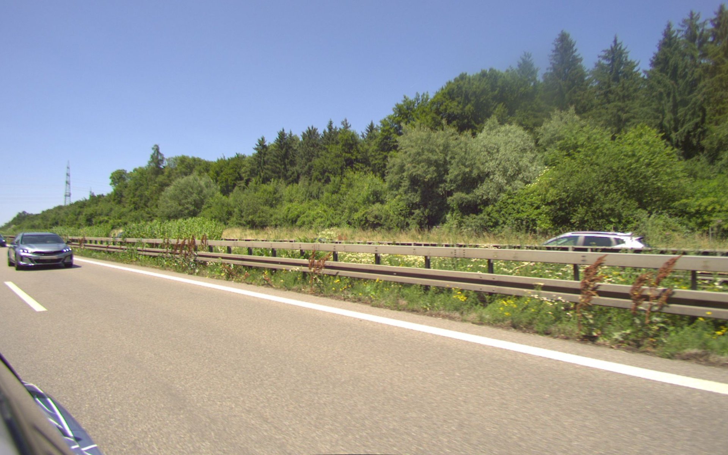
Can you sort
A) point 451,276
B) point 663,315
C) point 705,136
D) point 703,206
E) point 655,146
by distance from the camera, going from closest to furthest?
point 663,315 → point 451,276 → point 703,206 → point 655,146 → point 705,136

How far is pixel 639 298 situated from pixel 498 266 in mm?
2587

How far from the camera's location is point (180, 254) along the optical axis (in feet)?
48.0

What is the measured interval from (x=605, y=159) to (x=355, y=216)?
30.1 meters

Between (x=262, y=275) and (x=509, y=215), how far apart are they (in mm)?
29161

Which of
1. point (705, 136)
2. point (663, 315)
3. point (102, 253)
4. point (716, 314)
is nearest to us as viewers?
point (716, 314)

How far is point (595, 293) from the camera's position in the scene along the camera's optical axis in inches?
207

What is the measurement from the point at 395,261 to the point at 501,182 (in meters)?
29.1

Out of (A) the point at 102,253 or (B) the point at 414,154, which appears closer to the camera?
(A) the point at 102,253

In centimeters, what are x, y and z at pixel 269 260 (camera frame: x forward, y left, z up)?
(1058, 250, -93)

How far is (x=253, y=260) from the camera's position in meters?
11.2

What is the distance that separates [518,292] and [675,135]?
47913 mm

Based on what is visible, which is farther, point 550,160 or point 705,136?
point 705,136

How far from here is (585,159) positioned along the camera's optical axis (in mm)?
32276

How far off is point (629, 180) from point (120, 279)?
3310cm

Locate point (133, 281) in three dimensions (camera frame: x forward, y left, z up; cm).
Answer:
(1121, 668, -159)

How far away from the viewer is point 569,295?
18.0 feet

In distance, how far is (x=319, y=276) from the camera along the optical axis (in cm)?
974

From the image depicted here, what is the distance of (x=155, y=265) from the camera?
615 inches

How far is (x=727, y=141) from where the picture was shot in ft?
111

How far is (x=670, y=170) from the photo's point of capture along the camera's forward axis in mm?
28526

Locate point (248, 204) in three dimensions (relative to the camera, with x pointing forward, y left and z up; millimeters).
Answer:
(60598, 17564, 3335)

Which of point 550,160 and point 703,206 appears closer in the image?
point 703,206
